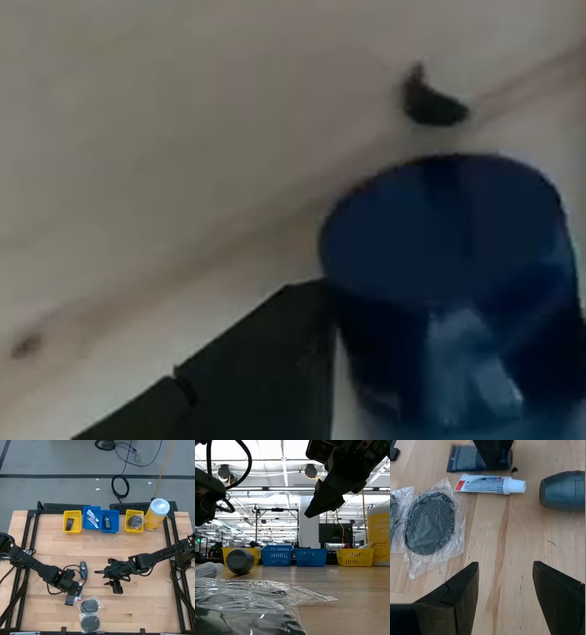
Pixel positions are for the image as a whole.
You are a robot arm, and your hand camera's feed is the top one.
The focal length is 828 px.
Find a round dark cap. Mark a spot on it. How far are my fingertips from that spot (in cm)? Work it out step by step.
Where the fingertips would meet: pixel (461, 298), depth ≈ 11.0 cm
Round dark cap: pixel (449, 253), depth ≈ 9.5 cm
Ahead = object depth - fingertip depth = 9.5 - 11.0 = -1.5 cm
Right of the fingertips ≈ -0.3 cm
Down from the fingertips ≈ -0.8 cm
Total distance = √(ahead² + right² + down²) = √((-1.5)² + (-0.3)² + (-0.8)²) = 1.7 cm
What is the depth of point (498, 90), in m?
0.111
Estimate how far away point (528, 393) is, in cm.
9.5
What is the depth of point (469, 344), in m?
0.091
